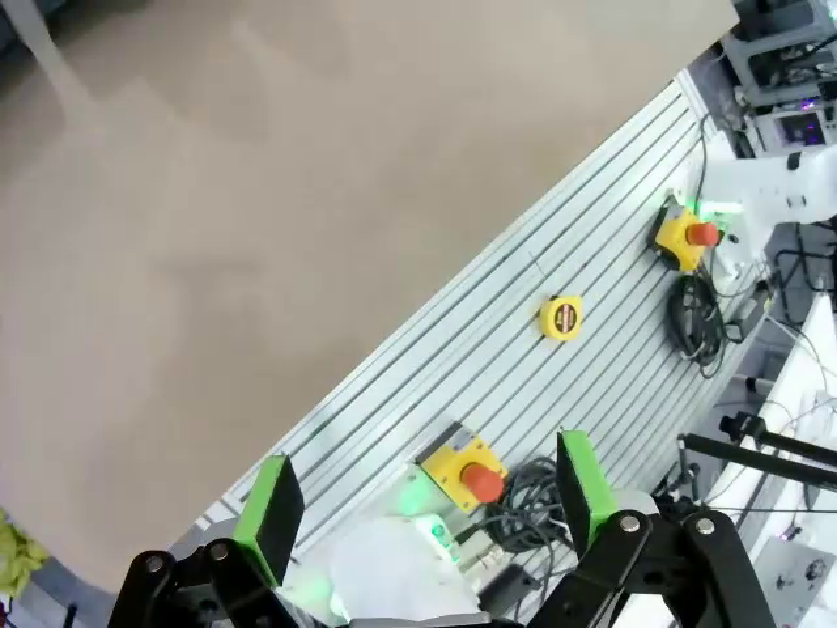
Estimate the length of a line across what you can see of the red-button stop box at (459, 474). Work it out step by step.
Real span ≈ 7.2 cm
Opposite edges: (443, 489), (488, 449)
Span in pixels = √((488 − 443)² + (489 − 449)²) = 60 px
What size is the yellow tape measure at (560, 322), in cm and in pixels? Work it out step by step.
Real span ≈ 6.0 cm
Opposite edges: (560, 295), (560, 340)
Span in pixels = 340 − 295 = 45 px
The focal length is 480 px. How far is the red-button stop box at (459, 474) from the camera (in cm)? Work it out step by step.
Distance = focal length × real span ÷ span in pixels = 480 × 7.2 ÷ 60 = 57.6 cm
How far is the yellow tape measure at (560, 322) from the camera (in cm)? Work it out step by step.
Distance = focal length × real span ÷ span in pixels = 480 × 6.0 ÷ 45 = 64.0 cm
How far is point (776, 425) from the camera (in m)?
0.753
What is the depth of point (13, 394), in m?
0.274
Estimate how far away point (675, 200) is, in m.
0.704
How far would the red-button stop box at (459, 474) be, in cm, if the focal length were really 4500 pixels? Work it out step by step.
Distance = focal length × real span ÷ span in pixels = 4500 × 7.2 ÷ 60 = 540.0 cm
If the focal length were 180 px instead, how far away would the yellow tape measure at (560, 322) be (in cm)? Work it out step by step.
Distance = focal length × real span ÷ span in pixels = 180 × 6.0 ÷ 45 = 24.0 cm
